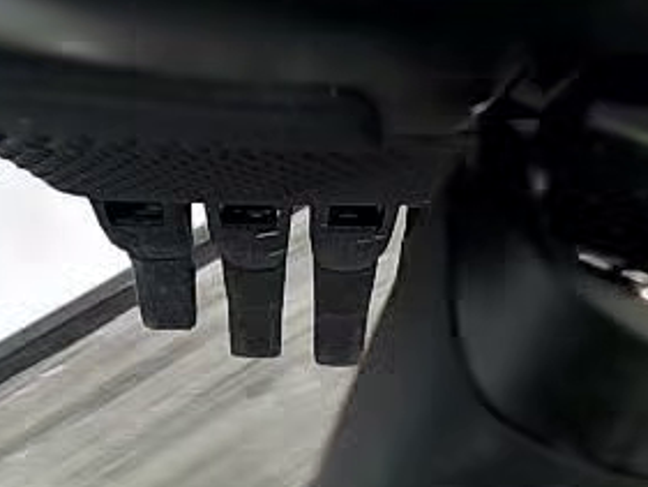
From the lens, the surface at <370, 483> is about 6.8 cm away.
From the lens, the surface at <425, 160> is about 6.3 cm away.
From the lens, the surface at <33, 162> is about 7.3 cm away.
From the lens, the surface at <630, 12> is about 4.6 cm away.
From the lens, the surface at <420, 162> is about 6.3 cm away.
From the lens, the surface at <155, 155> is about 6.7 cm away.
